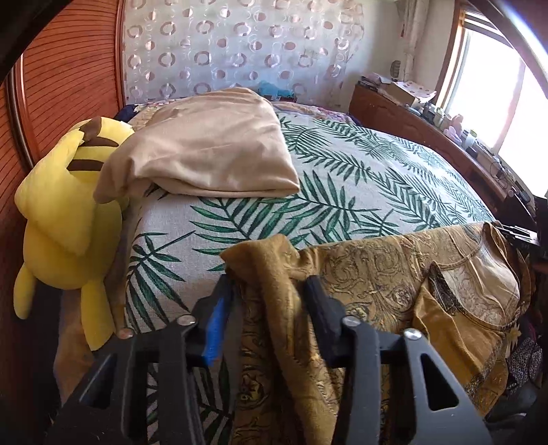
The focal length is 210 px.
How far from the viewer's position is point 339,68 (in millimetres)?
1551

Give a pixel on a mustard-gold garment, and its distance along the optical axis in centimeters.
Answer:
[394, 281], 13.1 centimeters

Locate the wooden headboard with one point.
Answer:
(62, 86)

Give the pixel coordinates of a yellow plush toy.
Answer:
(69, 212)

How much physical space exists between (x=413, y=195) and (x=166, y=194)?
292mm

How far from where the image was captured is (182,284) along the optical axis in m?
0.12

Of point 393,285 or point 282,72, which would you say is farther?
point 282,72

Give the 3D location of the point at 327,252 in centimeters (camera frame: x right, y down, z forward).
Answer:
(3.9, 1.4, 13.6)

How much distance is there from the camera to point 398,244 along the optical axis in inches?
5.91

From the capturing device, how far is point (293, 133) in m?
0.29

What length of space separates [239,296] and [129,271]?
0.08m

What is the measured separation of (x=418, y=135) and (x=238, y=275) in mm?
1786

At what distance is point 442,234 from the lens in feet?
0.56

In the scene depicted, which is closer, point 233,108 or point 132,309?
point 132,309

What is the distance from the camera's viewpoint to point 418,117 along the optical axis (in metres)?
1.18

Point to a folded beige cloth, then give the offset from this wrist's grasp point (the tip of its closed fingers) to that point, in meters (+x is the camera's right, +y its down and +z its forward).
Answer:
(212,151), offset (-0.048, -0.103, 0.039)

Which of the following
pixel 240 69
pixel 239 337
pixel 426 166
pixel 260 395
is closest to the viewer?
pixel 260 395

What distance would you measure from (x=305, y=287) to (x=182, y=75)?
2.03 meters

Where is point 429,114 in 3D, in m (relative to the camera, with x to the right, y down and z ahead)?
(1.428, -1.033, 1.260)

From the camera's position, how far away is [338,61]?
1485 millimetres

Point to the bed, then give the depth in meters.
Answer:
(343, 192), 0.205 meters

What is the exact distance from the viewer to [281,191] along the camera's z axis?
186mm
